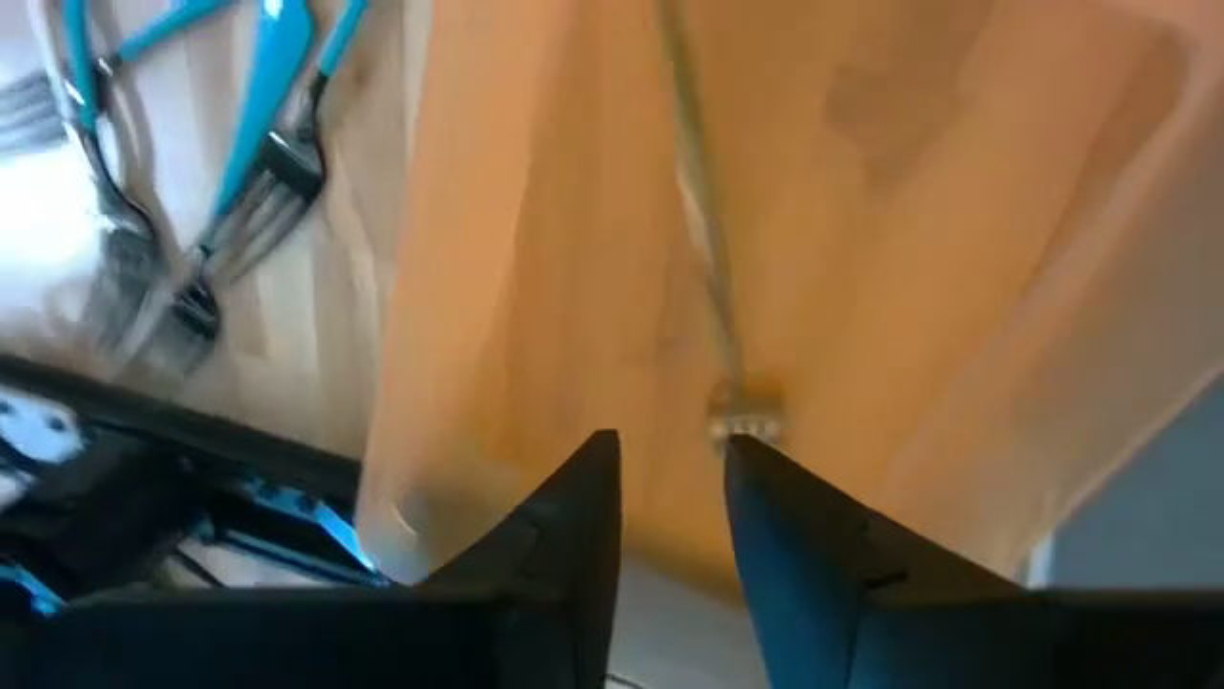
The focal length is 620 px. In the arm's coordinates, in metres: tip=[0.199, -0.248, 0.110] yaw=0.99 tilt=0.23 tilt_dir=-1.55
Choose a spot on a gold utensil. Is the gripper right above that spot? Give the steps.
Gold utensil: pixel (702, 230)
Where the gripper would land: (713, 254)
Gap right in the image ≈ -0.004 m
Gap up in the image ≈ 0.008 m
Image right, in the arm's axes = (cos(yaw), sin(yaw)) = (cos(0.99), sin(0.99)) = (0.549, 0.836)
Image up, in the arm's axes = (-sin(yaw), cos(yaw)) = (-0.836, 0.549)
Move = gap right · image right + gap up · image up = -0.004 · (0.549, 0.836) + 0.008 · (-0.836, 0.549) = (-0.009, 0.001) m
New position = tip + move = (0.199, -0.248) + (-0.009, 0.001) = (0.190, -0.247) m
Length of the move = √((-0.009)² + 0.001²) = 0.009 m
Lined up (within 0.02 m)? 0.009 < 0.02, so yes
